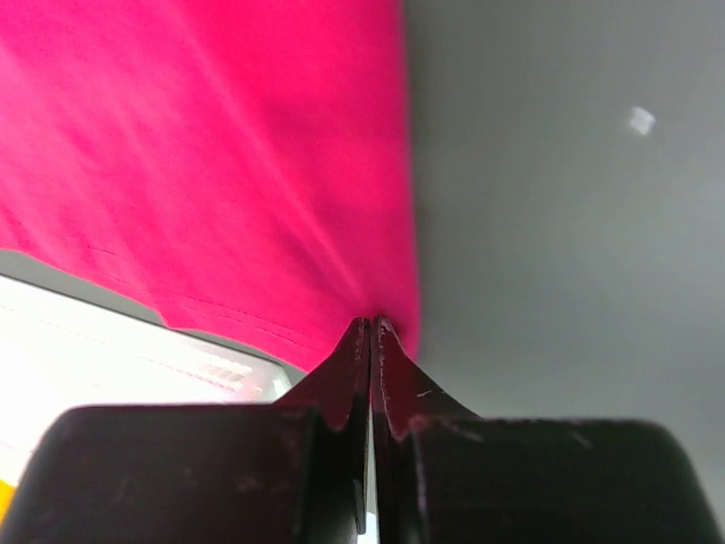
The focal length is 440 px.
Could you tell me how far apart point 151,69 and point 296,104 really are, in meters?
Approximately 0.044 metres
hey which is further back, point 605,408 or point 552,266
Point 605,408
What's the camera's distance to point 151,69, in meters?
Approximately 0.115 metres
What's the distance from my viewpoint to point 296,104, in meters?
Approximately 0.103 metres
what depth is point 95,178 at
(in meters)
Approximately 0.159 metres
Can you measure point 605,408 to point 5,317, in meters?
Approximately 0.311 metres
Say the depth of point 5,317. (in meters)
Approximately 0.256 metres
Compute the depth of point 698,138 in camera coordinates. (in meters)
Approximately 0.076 metres
